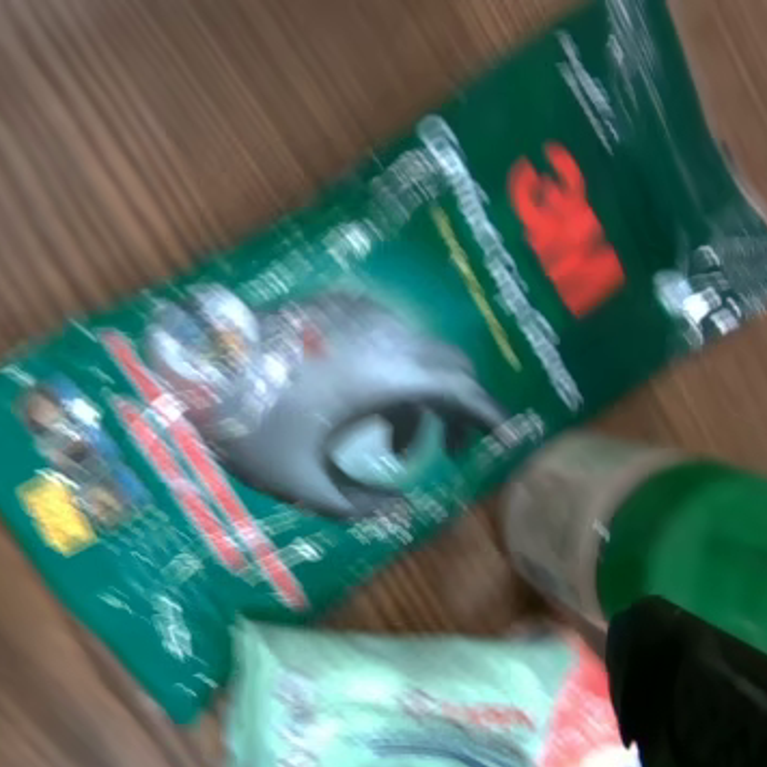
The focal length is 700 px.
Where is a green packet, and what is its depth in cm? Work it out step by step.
Position in the image: (253, 427)
Edges: (42, 570), (724, 161)
Apparent size = sqrt((724 - 42)**2 + (570 - 161)**2) = 795 px
Physical size ~ 28.8 cm
Depth = focal length * physical size / apparent size = 700 * 28.8 / 795 = 25.4 cm
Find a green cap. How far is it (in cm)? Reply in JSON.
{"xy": [714, 541], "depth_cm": 20.3}
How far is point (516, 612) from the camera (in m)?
0.28
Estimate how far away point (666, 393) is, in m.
0.29
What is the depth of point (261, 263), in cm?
23.3
